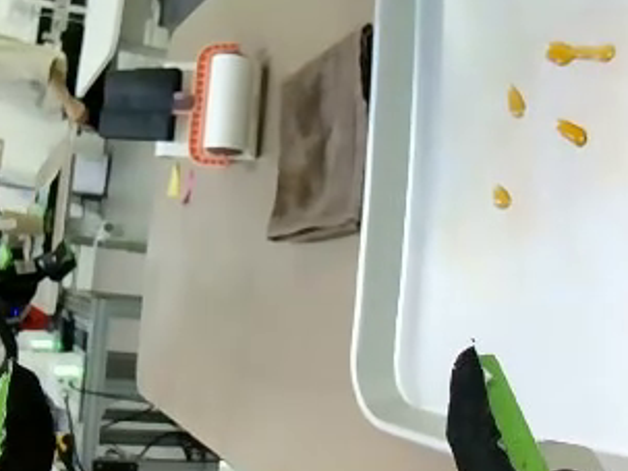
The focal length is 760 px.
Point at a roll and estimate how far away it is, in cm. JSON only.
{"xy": [229, 94], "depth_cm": 79.9}
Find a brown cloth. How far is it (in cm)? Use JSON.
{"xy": [322, 142], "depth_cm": 63.9}
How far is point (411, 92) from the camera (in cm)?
52.2
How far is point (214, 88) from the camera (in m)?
0.803
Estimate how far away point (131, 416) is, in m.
2.521
